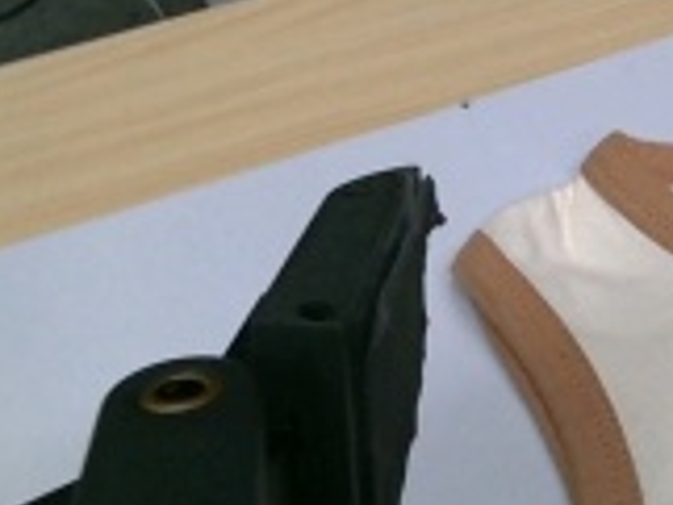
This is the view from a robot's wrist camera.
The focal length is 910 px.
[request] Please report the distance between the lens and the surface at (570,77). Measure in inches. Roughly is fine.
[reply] 10 in.
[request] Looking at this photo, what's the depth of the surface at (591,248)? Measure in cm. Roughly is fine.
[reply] 21 cm.
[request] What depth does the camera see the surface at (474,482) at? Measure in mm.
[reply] 183 mm.
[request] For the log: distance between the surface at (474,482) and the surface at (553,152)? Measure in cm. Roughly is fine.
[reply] 9 cm.
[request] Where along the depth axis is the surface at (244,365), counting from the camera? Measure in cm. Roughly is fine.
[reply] 8 cm.
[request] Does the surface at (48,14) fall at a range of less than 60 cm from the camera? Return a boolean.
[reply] False
